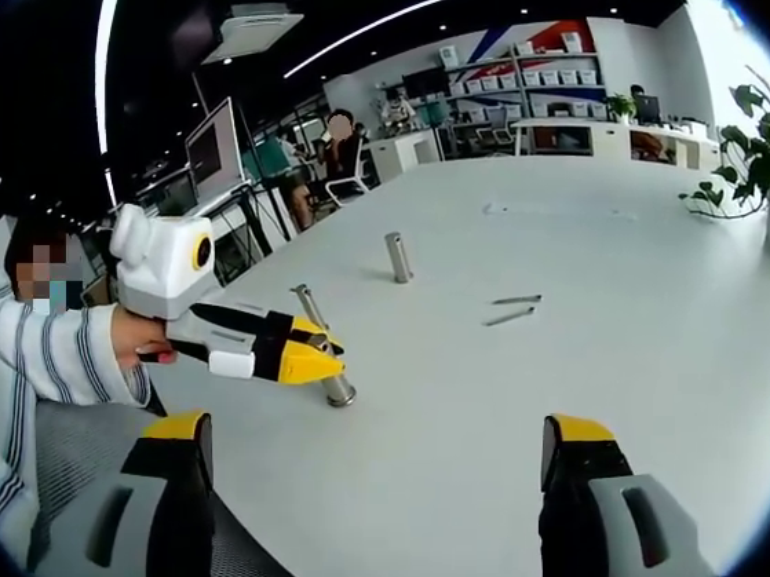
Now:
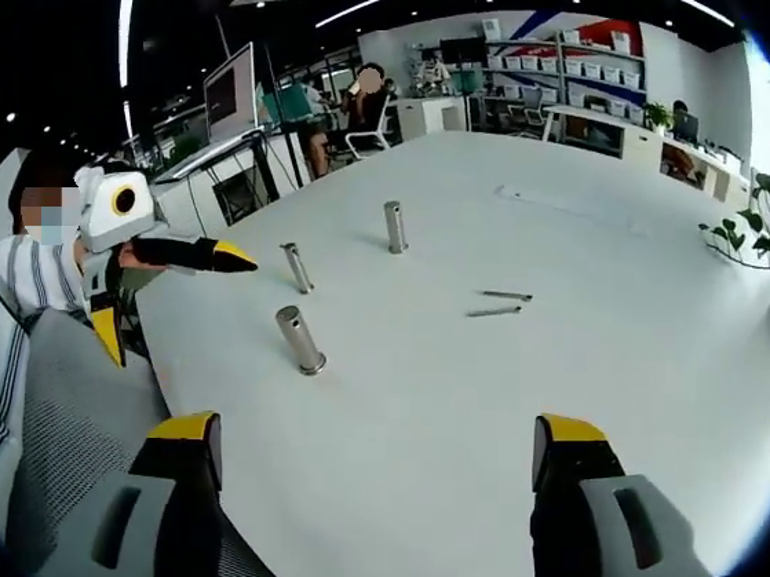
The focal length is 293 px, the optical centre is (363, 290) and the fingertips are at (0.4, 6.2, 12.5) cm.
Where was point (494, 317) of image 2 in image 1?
[508, 322]
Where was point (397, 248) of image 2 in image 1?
[403, 278]
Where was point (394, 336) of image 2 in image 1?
[417, 358]
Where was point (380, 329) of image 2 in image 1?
[402, 354]
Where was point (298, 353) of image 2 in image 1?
[326, 387]
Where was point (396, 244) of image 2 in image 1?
[401, 274]
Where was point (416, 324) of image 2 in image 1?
[436, 343]
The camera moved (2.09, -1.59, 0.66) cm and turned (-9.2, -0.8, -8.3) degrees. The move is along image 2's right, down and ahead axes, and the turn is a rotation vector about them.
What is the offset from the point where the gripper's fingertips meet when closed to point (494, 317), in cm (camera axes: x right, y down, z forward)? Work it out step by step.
In image 1: (508, 322)
Lens distortion: too large to triangulate
Estimated depth ≈ 25.3 cm
Right of the camera ≈ 12.2 cm
Down from the camera ≈ 2.5 cm
Offset = (right, down, depth) − fingertips = (12.2, 2.5, 25.3) − (0.4, 6.2, 12.5) = (11.8, -3.7, 12.8) cm
If I closed now, would that point be between the fingertips? no
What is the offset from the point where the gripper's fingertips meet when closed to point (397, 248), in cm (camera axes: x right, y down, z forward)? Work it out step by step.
In image 1: (403, 278)
Lens distortion: small
With the camera's turn undone = (403, 278) rotated by (9.2, 0.8, 8.3) degrees = (413, 237)
Parallax in x = 413 − 397 = 16 px
Pixels from centre = 413 − 363 = 50 px
Depth = (focal length × move right − pixels from centre × move ahead) ÷ parallax = (293 × 2.09 − 50 × 0.66) ÷ 16 = (612.37 − 33) ÷ 16 = 579.37 ÷ 16 = 36.2 cm
Right of the camera = (x − centre x) × depth ÷ focal length = (397 − 363) × 36.2 ÷ 293 = 4.2 cm
Down from the camera = (y − centre y) × depth ÷ focal length = (248 − 290) × 36.2 ÷ 293 = -5.2 cm
Offset = (right, down, depth) − fingertips = (4.2, -5.2, 36.2) − (0.4, 6.2, 12.5) = (3.8, -11.4, 23.7) cm
If I closed now, would that point be between the fingertips? no
